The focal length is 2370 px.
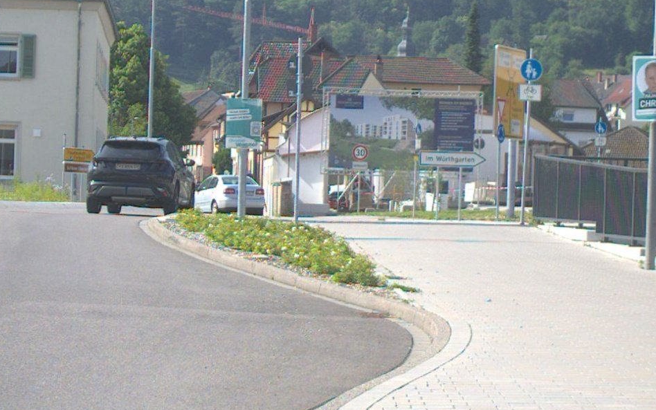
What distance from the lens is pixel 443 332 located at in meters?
20.1

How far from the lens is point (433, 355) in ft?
59.3

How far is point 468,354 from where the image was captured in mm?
16849

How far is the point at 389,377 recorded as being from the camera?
53.2 feet

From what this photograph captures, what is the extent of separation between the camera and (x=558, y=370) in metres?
15.8

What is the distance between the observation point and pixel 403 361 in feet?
57.3

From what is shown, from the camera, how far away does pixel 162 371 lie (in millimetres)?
15758

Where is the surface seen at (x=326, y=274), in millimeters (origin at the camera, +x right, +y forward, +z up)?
(-13, 25706, -742)

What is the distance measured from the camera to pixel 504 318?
20363 mm

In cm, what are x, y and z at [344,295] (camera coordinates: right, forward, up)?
(16, 2391, -91)

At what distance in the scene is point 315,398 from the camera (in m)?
14.7

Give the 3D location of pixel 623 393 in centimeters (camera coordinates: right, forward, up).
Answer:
(175, 1418, -111)

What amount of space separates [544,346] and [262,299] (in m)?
5.64
